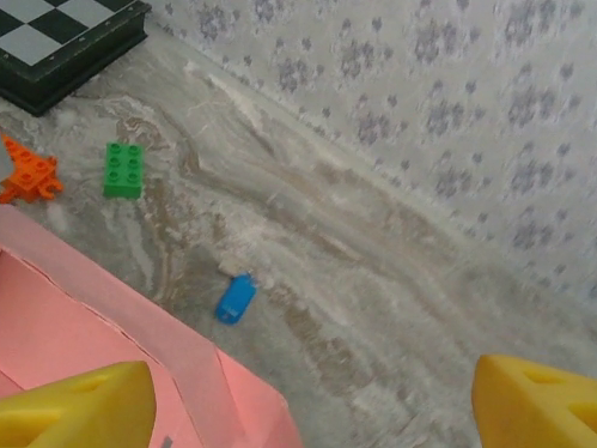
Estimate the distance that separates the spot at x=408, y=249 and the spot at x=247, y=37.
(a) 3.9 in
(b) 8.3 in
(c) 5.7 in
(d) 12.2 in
(d)
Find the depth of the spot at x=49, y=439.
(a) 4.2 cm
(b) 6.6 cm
(b)
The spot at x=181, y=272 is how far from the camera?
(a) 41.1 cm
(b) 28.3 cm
(a)
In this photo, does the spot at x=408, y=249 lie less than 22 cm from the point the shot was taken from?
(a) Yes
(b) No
(b)
